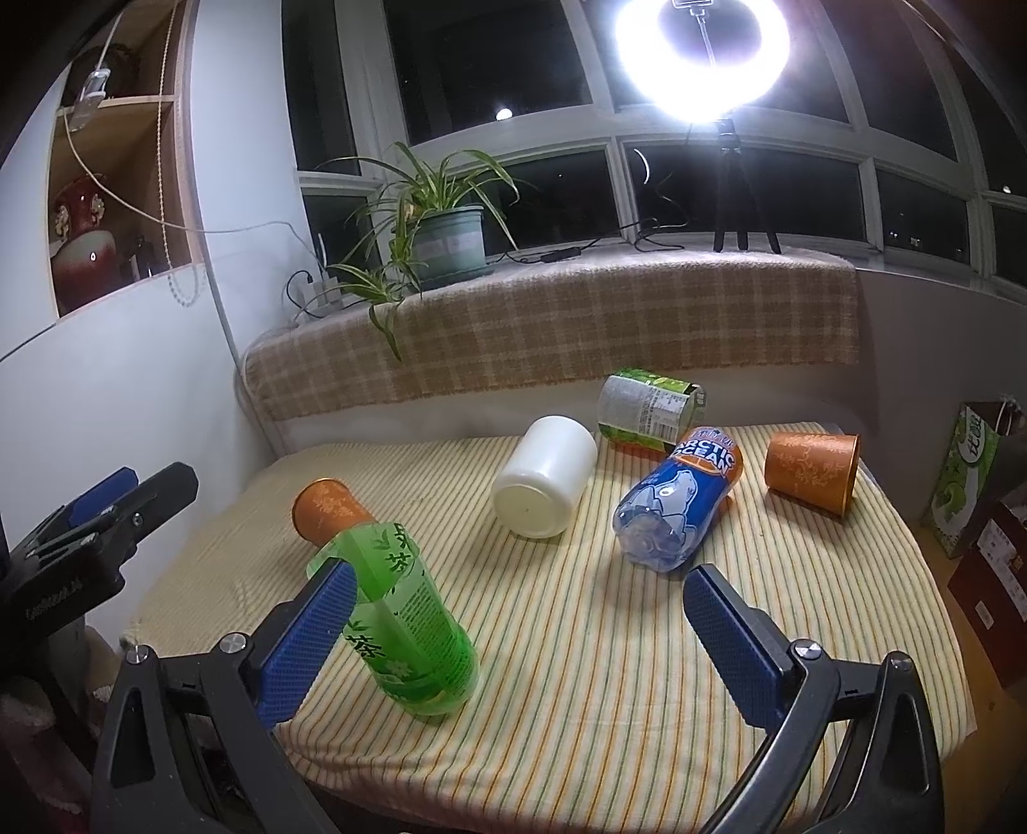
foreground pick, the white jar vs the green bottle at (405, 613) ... the green bottle
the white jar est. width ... 6.9 centimetres
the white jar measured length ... 11.6 centimetres
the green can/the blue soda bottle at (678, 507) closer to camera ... the blue soda bottle
